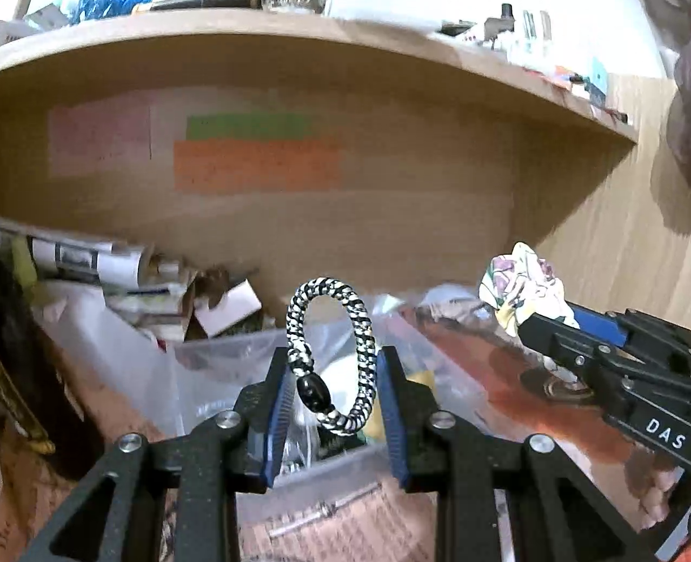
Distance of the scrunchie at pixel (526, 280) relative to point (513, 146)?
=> The distance is about 41 centimetres.
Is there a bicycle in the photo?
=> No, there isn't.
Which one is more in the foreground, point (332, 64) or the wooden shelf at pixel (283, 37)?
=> The wooden shelf at pixel (283, 37), it seems.
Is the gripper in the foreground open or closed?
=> The gripper is partly open, with a gap between its two jaws.
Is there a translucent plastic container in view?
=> Yes, a translucent plastic container sits behind the gripper.
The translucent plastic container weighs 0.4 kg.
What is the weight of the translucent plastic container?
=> 0.4 kg
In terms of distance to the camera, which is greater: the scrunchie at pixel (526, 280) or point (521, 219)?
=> Point (521, 219).
